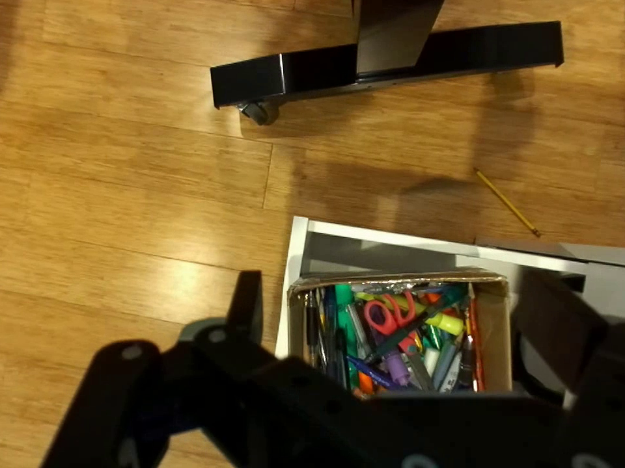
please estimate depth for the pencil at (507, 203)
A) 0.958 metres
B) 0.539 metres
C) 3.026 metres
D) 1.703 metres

A

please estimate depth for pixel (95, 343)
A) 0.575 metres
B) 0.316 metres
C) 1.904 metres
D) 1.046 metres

D

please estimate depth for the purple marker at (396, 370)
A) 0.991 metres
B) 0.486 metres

B

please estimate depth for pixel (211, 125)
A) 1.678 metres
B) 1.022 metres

B

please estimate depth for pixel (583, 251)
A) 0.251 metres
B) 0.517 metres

B

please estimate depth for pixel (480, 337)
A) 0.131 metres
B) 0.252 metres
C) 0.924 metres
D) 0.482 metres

D

